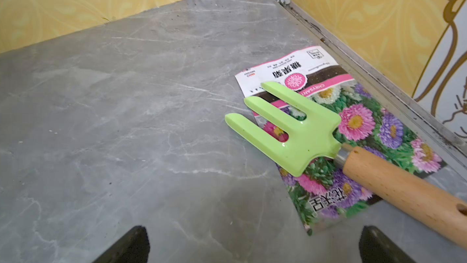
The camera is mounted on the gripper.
Can you see if the seed packet near (380,125) is left of the fingertips? Nope.
Approach-axis distance from fingertips to the green garden fork near (299,128), please. I need it in inches. 4.4
Project the fingertip-to-seed packet near (380,125) vector onto the approach axis: how long is it, in inches? 4.4
How far to the left or right of where the gripper is pointing is the green garden fork near (299,128), in inches? Count right as positive. 1.8
